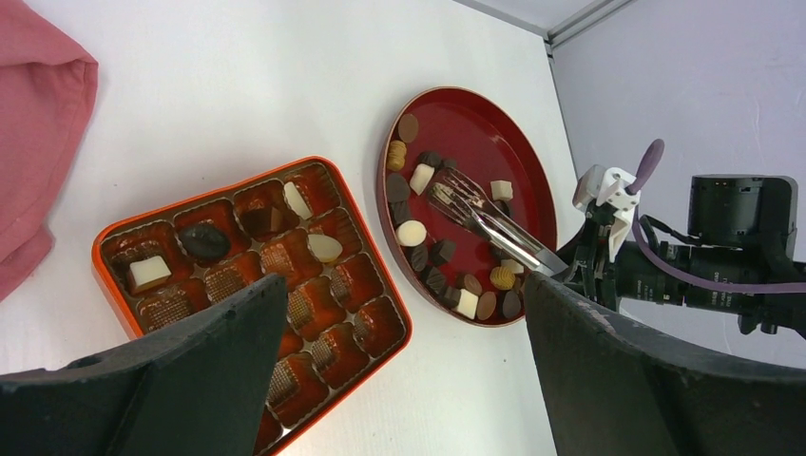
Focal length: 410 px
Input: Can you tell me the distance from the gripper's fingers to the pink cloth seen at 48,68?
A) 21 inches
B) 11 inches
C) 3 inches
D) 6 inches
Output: B
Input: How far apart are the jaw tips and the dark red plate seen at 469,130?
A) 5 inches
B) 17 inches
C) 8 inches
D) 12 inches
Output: B
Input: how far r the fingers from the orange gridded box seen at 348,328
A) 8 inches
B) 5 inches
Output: A
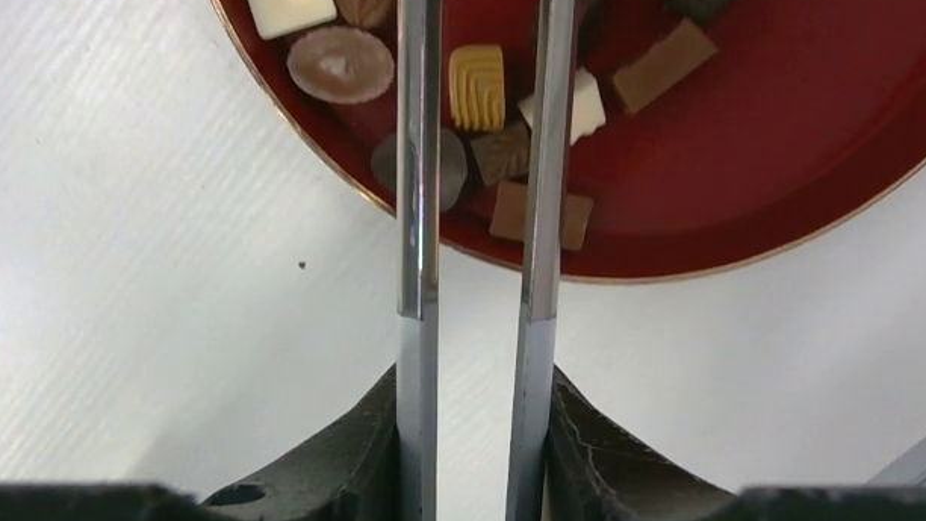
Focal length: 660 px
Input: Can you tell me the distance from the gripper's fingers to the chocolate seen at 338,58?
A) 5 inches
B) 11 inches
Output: A
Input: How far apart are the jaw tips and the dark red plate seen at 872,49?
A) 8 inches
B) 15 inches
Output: A
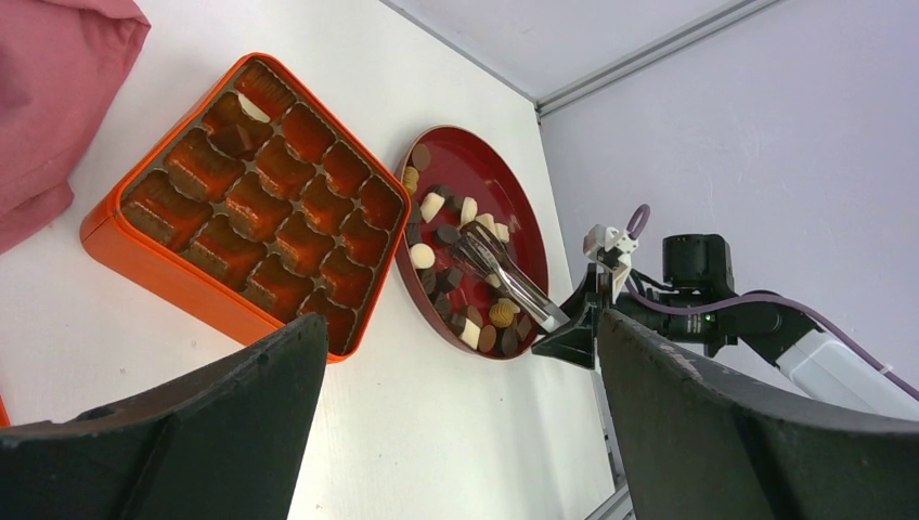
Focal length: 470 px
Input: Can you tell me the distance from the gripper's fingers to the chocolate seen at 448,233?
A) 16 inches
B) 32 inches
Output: A
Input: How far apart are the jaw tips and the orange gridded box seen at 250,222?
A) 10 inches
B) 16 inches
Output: A
